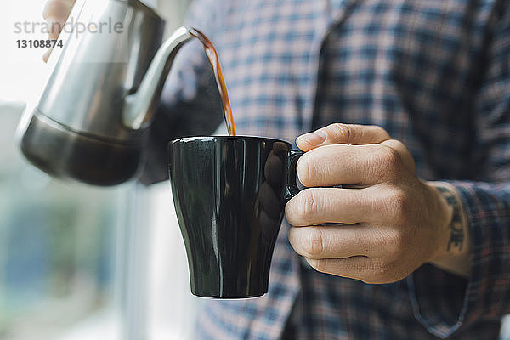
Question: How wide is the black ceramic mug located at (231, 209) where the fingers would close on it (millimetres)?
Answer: Approximately 73 millimetres.

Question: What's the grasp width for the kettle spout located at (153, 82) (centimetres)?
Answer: Approximately 1.7 centimetres.

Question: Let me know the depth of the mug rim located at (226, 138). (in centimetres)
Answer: Approximately 48.0 centimetres.

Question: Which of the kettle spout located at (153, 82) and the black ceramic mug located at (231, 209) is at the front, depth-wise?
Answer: The black ceramic mug.

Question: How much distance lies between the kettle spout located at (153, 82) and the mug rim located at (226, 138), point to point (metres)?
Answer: Approximately 0.122 metres.

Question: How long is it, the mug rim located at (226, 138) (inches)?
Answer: Approximately 3.2 inches.

